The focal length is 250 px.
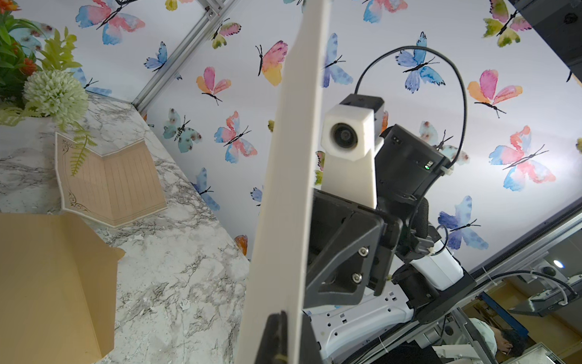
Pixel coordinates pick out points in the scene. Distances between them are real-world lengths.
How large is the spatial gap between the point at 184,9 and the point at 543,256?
113.4 cm

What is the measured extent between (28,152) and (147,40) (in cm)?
43.0

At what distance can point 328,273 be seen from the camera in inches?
6.00

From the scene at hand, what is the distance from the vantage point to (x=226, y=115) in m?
0.82

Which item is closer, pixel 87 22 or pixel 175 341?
pixel 175 341

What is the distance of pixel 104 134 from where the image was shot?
60.5 centimetres

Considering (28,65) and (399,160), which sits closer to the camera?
(399,160)

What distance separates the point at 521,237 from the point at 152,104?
1.17m

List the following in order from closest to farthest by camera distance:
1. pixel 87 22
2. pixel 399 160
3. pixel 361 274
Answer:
1. pixel 361 274
2. pixel 399 160
3. pixel 87 22

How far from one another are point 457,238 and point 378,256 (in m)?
0.68

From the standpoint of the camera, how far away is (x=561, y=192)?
66.0 cm

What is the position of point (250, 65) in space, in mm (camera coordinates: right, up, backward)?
(-127, 343, -788)

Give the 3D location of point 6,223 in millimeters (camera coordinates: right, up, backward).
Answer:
(-390, -52, -334)

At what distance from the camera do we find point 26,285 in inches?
12.33

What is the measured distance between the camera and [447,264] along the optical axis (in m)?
0.41

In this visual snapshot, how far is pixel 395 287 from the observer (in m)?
0.50

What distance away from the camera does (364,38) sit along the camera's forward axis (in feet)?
2.36

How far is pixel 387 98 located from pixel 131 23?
701 mm

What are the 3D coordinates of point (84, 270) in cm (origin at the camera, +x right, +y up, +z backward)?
(-31.3, -12.5, -37.4)

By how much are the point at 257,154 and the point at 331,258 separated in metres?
0.69

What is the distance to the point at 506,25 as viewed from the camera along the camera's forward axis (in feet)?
2.13

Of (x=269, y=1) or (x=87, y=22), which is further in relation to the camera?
(x=269, y=1)

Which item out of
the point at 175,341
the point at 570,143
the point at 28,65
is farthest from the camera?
the point at 570,143
